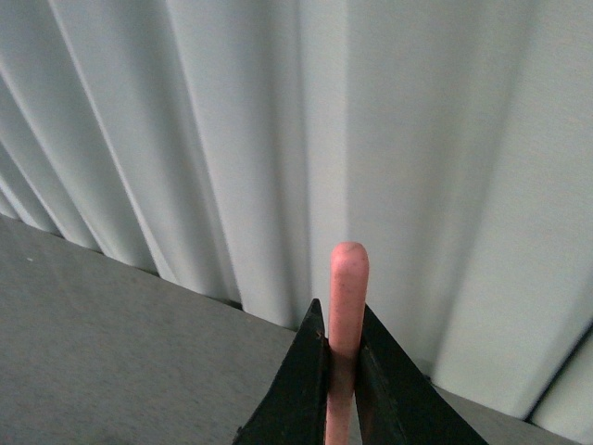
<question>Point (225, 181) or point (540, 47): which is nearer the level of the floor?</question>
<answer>Point (225, 181)</answer>
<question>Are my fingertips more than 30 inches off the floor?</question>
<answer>No</answer>
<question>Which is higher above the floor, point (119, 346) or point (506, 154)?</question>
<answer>Point (506, 154)</answer>
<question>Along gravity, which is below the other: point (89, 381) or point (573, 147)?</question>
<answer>Point (89, 381)</answer>
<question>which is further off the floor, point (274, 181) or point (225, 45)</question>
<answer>Point (225, 45)</answer>
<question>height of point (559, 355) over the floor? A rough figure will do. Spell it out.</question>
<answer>Seven inches</answer>
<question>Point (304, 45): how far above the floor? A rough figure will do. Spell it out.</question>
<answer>Seventeen inches</answer>
